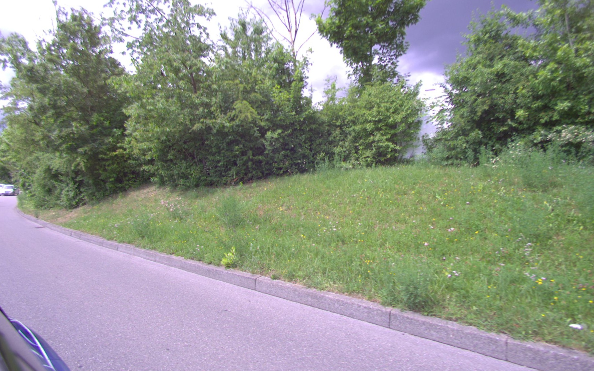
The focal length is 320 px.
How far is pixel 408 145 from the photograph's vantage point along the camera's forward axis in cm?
1073

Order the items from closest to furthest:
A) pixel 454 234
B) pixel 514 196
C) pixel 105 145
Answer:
pixel 454 234, pixel 514 196, pixel 105 145

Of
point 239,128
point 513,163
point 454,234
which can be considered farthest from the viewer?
point 239,128

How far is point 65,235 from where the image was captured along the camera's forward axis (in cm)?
1073

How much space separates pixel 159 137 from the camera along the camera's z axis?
10415 mm

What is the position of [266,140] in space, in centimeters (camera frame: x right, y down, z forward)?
(-102, -148, 1082)

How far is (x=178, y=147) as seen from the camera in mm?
11378

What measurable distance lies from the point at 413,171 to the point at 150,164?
35.7 feet

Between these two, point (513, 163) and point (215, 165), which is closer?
point (513, 163)

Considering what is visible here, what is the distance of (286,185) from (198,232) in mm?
2997

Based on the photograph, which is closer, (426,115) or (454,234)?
(454,234)

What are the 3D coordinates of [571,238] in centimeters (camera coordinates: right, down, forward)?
(356, 67, 420)

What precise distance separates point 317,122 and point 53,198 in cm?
1577

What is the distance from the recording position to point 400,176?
8088 mm

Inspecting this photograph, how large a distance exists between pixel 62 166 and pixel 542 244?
59.9 feet

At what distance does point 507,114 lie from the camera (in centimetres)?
792

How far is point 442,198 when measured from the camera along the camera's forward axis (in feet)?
20.9

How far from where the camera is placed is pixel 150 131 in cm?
1161

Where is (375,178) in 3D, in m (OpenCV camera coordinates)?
(2.02, -0.18, 8.31)

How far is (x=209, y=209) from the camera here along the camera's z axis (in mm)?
9120

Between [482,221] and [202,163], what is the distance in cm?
915

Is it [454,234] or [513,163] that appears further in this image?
[513,163]

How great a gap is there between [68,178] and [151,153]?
6.31 meters
